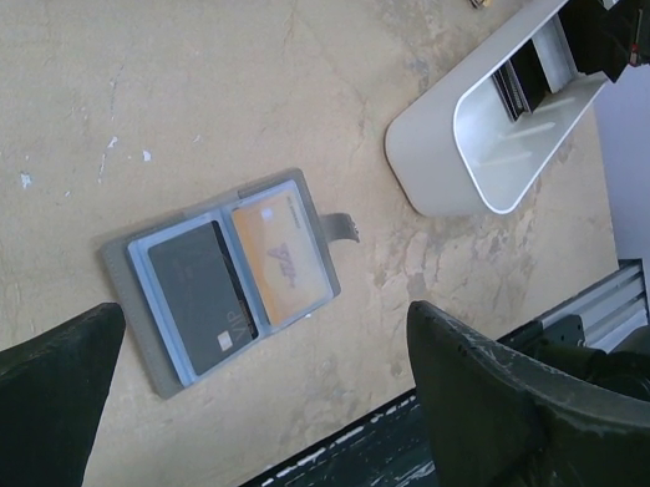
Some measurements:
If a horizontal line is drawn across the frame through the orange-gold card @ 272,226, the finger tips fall below it.
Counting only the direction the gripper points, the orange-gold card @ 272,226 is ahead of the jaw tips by 151 millimetres.
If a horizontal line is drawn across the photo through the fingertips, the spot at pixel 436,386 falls below it.
